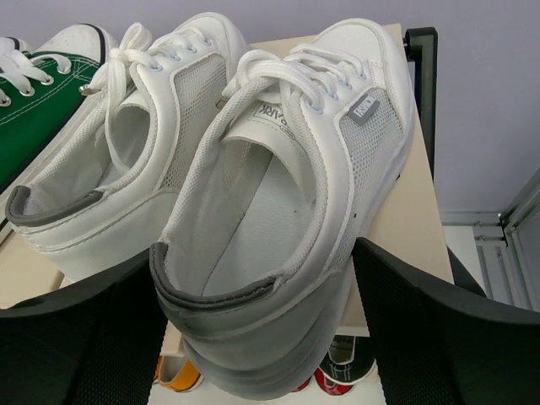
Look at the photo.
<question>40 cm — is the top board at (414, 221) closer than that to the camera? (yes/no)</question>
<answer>Yes</answer>
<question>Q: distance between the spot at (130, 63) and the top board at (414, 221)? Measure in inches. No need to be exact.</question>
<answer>My estimate is 7 in.</answer>
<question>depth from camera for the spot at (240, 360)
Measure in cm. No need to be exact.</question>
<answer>Somewhere near 11 cm.</answer>
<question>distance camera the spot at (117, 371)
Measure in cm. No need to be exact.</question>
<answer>Roughly 9 cm.</answer>
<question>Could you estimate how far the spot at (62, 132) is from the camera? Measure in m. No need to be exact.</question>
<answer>Close to 0.25 m.</answer>
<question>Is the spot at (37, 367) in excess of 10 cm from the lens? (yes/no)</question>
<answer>No</answer>
